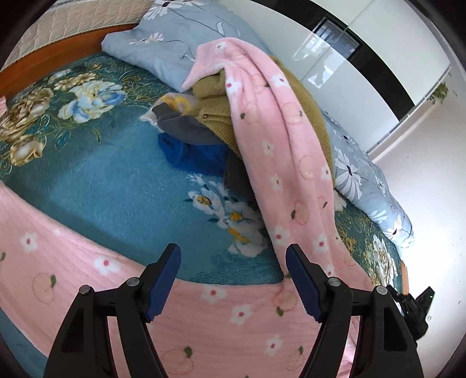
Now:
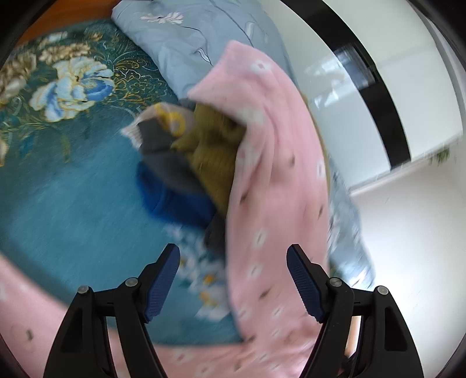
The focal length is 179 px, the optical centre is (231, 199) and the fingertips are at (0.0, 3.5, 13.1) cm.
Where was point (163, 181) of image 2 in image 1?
[180, 136]
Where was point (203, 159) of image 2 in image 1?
[206, 113]
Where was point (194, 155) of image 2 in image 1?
[200, 114]
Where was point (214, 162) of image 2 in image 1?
[214, 112]
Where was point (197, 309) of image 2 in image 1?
[228, 245]
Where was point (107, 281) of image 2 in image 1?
[138, 220]
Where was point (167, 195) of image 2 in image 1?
[185, 147]
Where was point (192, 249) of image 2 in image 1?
[215, 191]
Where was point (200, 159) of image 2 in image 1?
[204, 114]
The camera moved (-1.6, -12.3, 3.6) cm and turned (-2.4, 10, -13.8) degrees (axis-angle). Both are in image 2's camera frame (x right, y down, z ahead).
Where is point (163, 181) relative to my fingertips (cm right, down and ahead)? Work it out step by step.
Match in image 1: (180, 136)
Lens distortion: small
With the camera's turn undone = (180, 136) rotated by (2.4, -10, 13.8) degrees = (162, 108)
Shift in y = 108 - 181 = -73 px
Pixels from centre = 108 - 199 = -91 px
Depth = (focal length × move down - pixels from centre × move ahead) / shift = (179 × (-12.3) - (-91) × 3.6) / (-73) = (-2201.7 - (-327.6)) / (-73) = -1874.1 / (-73) = 25.7 cm
Right of the camera ≈ -10.3 cm
Down from the camera ≈ -2.7 cm
Offset = (right, down, depth) - fingertips = (-10.3, -2.7, 25.7) - (0.0, 3.5, 13.1) = (-10.3, -6.2, 12.6) cm
Between the fingers? no
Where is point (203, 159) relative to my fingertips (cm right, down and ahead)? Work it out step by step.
Match in image 1: (206, 113)
Lens distortion: too large to triangulate
Estimated depth ≈ 24.8 cm
Right of the camera ≈ -4.0 cm
Down from the camera ≈ -5.7 cm
Offset = (right, down, depth) - fingertips = (-4.0, -5.7, 24.8) - (0.0, 3.5, 13.1) = (-4.0, -9.2, 11.7) cm
Between the fingers? no
